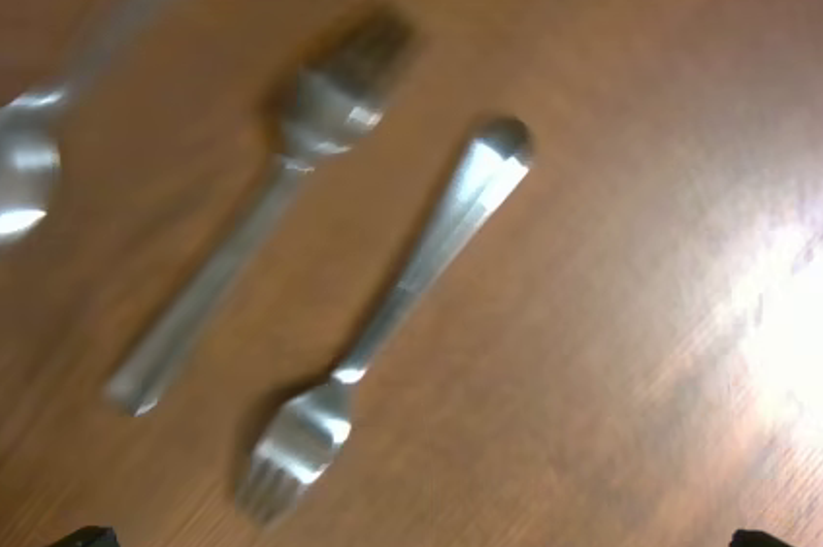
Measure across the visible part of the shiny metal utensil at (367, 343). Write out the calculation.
Physical size ~ 18.7 cm
Edges: (251, 516), (517, 121)
Size in the image = sqrt((517 - 251)**2 + (516 - 121)**2) = 476 px
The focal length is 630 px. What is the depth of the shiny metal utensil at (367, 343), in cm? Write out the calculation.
Depth = focal length * physical size / size in the image = 630 * 18.7 / 476 = 24.8 cm
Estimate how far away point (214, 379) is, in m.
0.245
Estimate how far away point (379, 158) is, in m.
0.237
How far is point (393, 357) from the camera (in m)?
0.246
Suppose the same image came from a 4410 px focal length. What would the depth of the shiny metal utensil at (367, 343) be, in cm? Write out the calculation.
Depth = focal length * physical size / size in the image = 4410 * 18.7 / 476 = 173.2 cm
